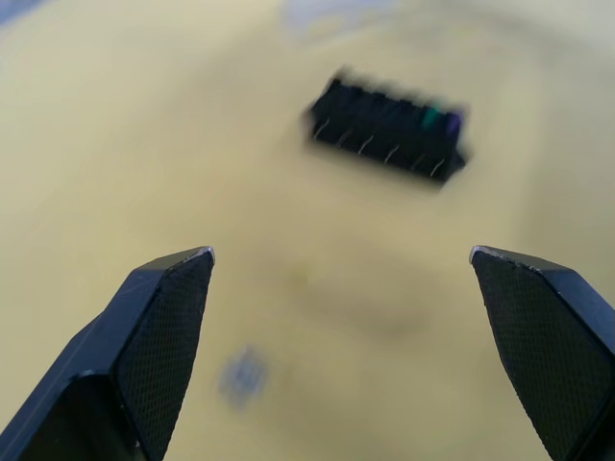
Q: Please give distance of pixel column 166, row 298 from pixel column 584, row 302. Measure in centimeters. Digits only.
A: 7.5
Q: Please give distance of pixel column 148, row 406 from pixel column 542, row 384. Measure in centimeters. Digits only.
A: 7.2
Q: Please give distance of pixel column 138, row 308 from pixel column 394, row 98. Measure in centimeters. Digits only.
A: 21.1
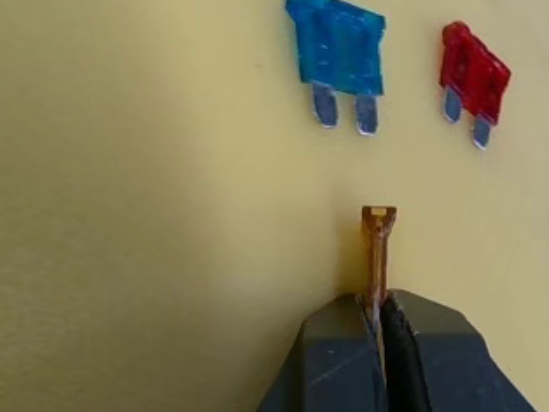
Q: Please give distance of pixel column 111, row 269 from pixel column 250, row 379. Measure in centimeters. Digits only.
A: 2.2
Q: Please give distance of pixel column 60, row 374 from pixel column 394, row 28. Measure in centimeters. Digits only.
A: 8.6
Q: Please give distance of pixel column 324, row 210 from pixel column 137, row 198. Measure in centimeters. Digits only.
A: 3.1
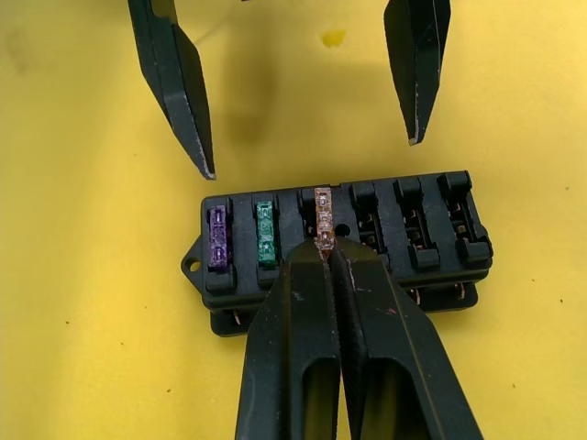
Q: Please give distance of pixel column 471, row 128 from pixel column 371, row 340. Measure in centimeters. Digits only.
A: 13.1
Q: Please give distance of pixel column 581, row 144 from pixel column 87, row 396. Measure in centimeters. Digits only.
A: 21.7
Q: Please give distance of pixel column 430, row 37 from pixel column 179, row 418. Measure in centimeters. Digits only.
A: 15.0
